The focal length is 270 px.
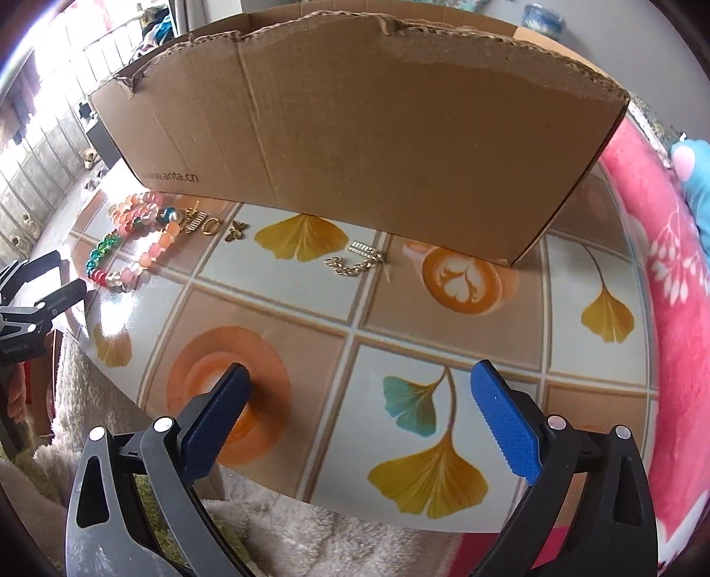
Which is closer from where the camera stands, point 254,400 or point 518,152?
point 518,152

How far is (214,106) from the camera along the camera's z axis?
8.5 cm

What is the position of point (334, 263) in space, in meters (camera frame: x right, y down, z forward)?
(-0.014, -0.014, 0.139)

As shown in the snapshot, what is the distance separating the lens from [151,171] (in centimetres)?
14.3

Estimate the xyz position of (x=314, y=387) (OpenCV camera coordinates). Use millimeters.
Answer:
(-21, 42, 114)

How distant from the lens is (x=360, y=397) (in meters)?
0.11

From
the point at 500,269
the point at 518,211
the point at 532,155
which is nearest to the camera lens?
the point at 532,155

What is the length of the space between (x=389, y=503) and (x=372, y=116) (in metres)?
0.15

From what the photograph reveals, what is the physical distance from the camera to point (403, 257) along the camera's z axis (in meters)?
0.14

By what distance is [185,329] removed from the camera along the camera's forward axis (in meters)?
0.13

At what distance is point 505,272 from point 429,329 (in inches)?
2.16

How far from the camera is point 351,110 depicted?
0.08 metres

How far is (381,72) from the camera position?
6.1 cm

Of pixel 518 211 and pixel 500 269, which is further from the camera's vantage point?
pixel 500 269

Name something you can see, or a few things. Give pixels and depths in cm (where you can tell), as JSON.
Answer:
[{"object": "butterfly charm", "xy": [236, 231], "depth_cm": 15.0}, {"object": "studded clip", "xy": [364, 250], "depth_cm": 14.2}, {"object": "pink blanket", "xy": [666, 275]}, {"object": "chain", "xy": [352, 270]}]

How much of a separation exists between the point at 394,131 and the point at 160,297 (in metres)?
0.15

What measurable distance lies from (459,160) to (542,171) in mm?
30

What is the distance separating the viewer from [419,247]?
141 millimetres
